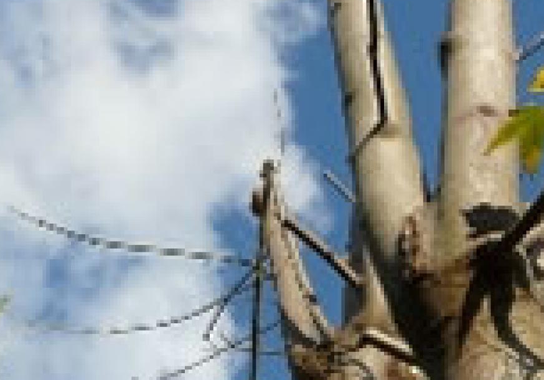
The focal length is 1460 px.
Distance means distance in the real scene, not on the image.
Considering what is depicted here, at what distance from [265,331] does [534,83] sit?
1701mm

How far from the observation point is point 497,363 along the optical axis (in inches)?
59.6

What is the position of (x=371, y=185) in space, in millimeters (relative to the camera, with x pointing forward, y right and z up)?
(1777, 120, 6)

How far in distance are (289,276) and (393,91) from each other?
4.70 ft

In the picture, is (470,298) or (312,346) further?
(312,346)

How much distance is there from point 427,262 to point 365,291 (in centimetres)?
151

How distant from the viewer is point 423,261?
5.24 feet

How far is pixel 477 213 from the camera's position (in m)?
1.60

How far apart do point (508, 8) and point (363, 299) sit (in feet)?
4.02

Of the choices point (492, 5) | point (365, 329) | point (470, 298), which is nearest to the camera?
point (470, 298)

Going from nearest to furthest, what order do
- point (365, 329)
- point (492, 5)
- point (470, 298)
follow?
point (470, 298), point (492, 5), point (365, 329)

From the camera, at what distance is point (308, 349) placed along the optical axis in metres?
3.10

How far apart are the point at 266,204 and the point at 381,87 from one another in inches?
9.1

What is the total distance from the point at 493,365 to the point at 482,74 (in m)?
0.43

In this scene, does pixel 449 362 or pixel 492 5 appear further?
pixel 492 5

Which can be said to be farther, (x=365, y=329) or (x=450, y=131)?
(x=365, y=329)

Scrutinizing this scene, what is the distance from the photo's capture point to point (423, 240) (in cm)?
162

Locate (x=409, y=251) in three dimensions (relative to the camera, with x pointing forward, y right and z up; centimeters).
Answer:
(161, 15, -7)

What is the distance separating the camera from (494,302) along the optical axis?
1564 millimetres

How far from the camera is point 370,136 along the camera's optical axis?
185 centimetres

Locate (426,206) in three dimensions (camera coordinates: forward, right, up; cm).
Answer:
(167, 18, -2)

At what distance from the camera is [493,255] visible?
1.55 metres

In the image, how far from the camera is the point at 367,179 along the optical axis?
1.79 meters
